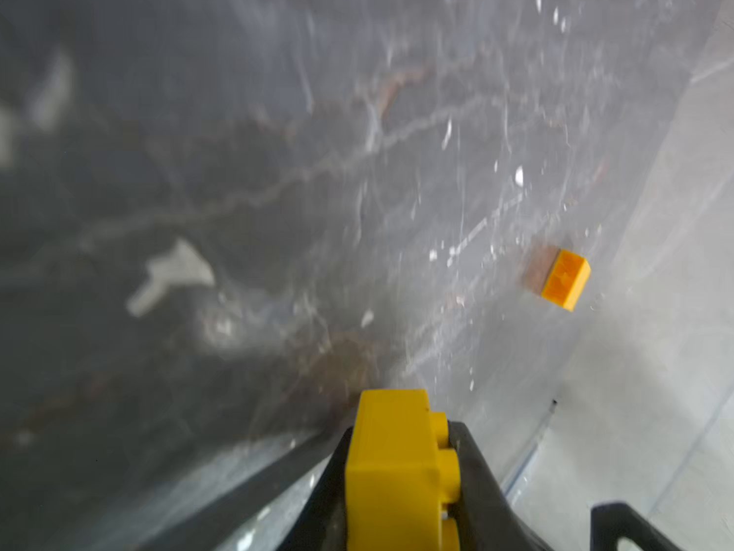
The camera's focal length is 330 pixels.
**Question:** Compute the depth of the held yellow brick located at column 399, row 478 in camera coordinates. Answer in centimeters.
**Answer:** 6.4

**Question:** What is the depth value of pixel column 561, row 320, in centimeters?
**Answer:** 28.9

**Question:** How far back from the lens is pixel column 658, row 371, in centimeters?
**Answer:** 44.5

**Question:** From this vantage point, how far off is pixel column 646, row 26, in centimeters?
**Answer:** 15.1

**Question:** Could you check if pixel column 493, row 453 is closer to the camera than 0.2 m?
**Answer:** No.

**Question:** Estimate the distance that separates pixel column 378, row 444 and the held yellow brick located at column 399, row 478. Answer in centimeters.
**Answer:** 0.8

